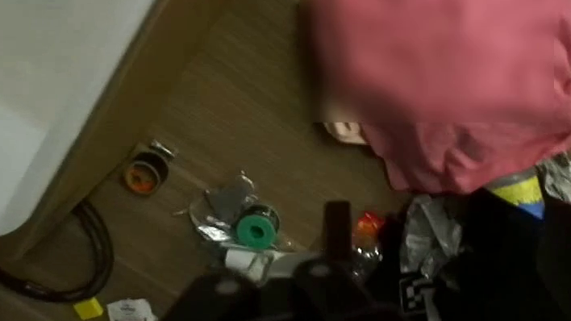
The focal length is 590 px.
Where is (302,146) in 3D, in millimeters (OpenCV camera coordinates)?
(22, -17, 722)

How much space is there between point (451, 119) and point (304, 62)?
0.185 meters

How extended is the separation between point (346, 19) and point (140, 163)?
325mm

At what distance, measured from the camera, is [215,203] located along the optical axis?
0.768 metres

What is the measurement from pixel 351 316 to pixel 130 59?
0.275 m

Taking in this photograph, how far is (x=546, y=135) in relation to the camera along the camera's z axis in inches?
23.92

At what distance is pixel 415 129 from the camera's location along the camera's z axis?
0.609 meters

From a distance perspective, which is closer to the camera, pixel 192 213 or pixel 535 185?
pixel 535 185

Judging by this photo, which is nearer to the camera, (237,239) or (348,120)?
(348,120)

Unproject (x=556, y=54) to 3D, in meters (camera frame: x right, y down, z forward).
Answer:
(0.266, -0.104, 0.558)

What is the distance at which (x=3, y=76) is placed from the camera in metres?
0.448

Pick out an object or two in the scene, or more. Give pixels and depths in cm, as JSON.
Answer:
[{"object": "pink cloth", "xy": [459, 6], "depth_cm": 57.0}]

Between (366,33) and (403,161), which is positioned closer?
(366,33)

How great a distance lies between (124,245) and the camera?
0.835 meters

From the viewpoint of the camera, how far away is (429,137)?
61.0 cm

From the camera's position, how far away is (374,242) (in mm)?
730

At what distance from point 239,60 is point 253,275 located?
0.874 ft

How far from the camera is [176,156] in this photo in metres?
0.760
